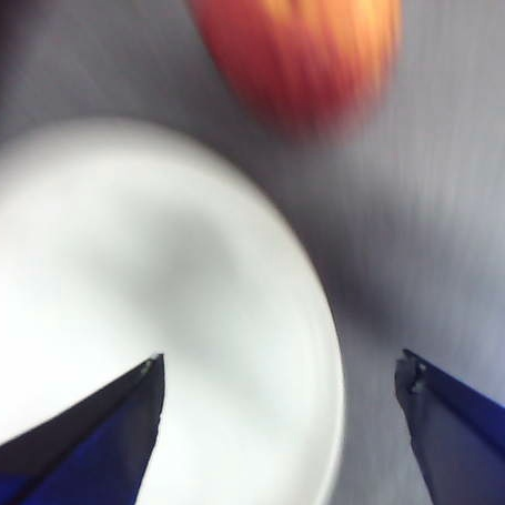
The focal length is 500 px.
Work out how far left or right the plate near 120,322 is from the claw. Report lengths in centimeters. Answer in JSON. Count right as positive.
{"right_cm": -7.3}
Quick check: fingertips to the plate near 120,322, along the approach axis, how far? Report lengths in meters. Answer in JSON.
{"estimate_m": 0.089}
